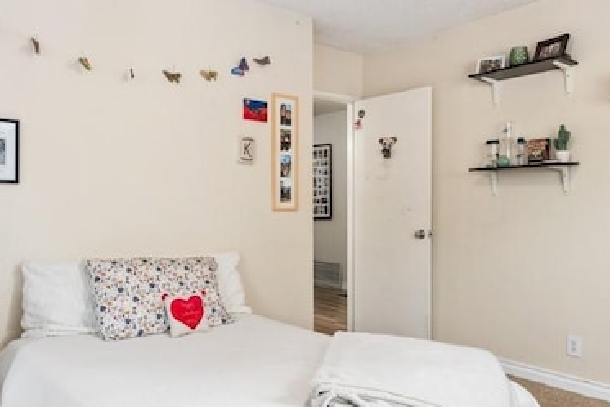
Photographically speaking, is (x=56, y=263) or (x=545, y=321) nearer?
(x=56, y=263)

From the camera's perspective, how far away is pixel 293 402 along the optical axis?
1416mm

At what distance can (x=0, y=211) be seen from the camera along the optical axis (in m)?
2.33

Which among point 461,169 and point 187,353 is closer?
point 187,353

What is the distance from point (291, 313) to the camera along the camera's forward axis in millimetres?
3422

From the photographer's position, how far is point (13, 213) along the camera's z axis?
7.74ft

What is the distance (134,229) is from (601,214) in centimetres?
265

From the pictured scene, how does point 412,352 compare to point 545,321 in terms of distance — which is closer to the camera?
point 412,352

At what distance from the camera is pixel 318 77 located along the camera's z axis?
4.10 meters

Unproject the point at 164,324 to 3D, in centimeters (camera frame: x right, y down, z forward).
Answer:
(-63, 55, 229)

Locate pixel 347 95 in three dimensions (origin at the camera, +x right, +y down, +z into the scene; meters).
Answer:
(0.35, -0.89, 4.30)

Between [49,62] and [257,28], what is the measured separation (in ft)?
4.25

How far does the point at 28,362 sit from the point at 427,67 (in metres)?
3.26

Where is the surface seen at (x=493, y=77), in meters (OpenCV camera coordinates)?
(1.24, -0.83, 3.46)

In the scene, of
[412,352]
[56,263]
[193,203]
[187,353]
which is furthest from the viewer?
[193,203]

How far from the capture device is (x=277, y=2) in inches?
129

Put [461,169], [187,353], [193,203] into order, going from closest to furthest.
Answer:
[187,353] → [193,203] → [461,169]

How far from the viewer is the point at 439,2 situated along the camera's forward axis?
3285mm

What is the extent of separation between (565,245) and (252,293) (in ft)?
6.38

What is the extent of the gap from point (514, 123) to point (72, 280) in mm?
2817

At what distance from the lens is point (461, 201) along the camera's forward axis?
12.2 ft

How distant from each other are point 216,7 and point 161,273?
5.43 ft

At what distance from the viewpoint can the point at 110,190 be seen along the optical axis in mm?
2660
